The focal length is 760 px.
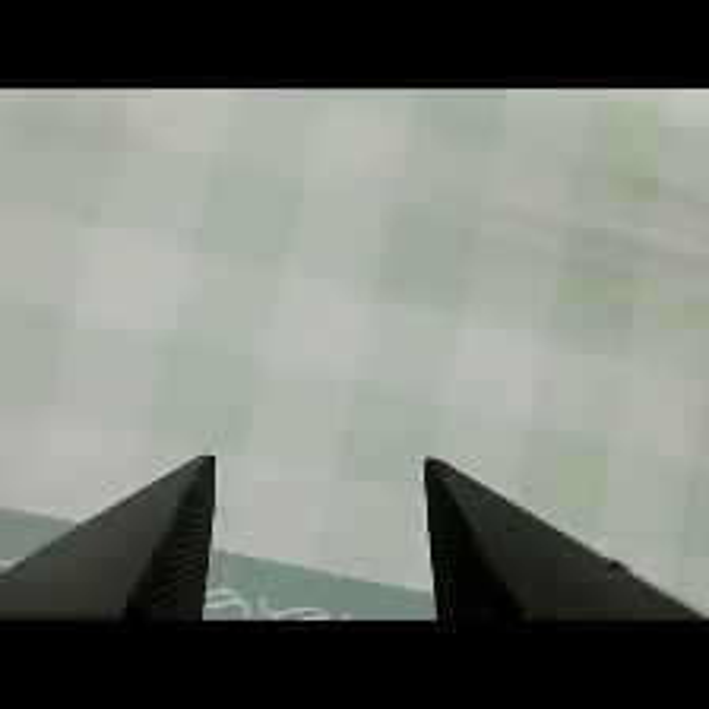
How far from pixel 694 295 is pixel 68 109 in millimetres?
288

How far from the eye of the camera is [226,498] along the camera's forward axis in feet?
1.008

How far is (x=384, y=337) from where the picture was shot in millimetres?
325

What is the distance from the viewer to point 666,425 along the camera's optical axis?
34.1 centimetres

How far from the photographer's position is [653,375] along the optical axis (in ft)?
1.124

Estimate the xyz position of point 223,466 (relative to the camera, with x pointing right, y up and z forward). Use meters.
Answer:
(-0.043, -0.041, 0.309)

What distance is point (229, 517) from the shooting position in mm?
307

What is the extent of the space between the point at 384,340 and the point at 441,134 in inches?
3.80

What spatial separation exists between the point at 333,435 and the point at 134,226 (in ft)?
0.391

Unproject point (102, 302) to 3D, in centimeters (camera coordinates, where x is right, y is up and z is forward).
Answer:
(-9.2, 2.6, 30.8)

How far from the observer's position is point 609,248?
0.345m

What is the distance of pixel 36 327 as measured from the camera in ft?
0.992

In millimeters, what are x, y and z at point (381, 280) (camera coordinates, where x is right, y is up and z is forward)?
(22, 37, 327)

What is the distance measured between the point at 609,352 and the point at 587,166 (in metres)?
0.086

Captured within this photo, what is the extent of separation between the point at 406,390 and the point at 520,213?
96mm

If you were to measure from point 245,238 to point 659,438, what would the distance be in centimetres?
20.3

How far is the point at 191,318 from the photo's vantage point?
0.313 metres

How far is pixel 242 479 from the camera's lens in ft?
1.014
